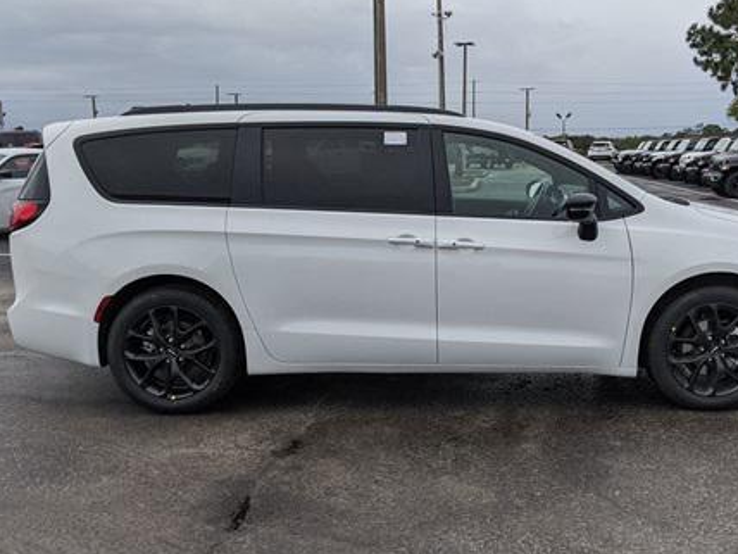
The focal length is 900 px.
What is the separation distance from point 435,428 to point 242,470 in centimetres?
110

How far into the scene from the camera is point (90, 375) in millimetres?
6220

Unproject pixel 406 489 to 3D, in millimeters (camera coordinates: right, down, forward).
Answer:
(170, 962, 4084)

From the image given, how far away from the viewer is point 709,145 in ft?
107

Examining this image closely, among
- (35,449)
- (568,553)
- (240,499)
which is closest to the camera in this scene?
(568,553)

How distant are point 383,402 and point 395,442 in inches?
27.6

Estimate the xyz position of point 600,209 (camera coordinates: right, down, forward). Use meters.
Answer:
(1.30, -0.38, 4.97)

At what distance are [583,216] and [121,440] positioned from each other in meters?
2.75

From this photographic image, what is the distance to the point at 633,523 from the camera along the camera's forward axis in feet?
12.0

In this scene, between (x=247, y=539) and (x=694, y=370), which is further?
(x=694, y=370)

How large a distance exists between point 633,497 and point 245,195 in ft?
8.69

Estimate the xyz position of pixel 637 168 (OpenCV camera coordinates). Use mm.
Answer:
(12566, -5094, 41297)

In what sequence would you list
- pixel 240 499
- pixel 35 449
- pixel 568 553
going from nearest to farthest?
pixel 568 553 → pixel 240 499 → pixel 35 449

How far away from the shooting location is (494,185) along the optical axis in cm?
509

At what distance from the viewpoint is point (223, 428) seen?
5.02m

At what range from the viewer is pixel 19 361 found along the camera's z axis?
21.7ft

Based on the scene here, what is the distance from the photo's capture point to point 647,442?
15.1 feet

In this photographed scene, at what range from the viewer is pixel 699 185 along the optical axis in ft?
97.3

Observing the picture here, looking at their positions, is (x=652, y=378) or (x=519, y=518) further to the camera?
(x=652, y=378)

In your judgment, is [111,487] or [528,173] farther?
[528,173]

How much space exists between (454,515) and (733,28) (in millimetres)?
48687

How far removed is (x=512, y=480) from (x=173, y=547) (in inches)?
60.5

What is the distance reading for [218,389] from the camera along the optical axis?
5185mm
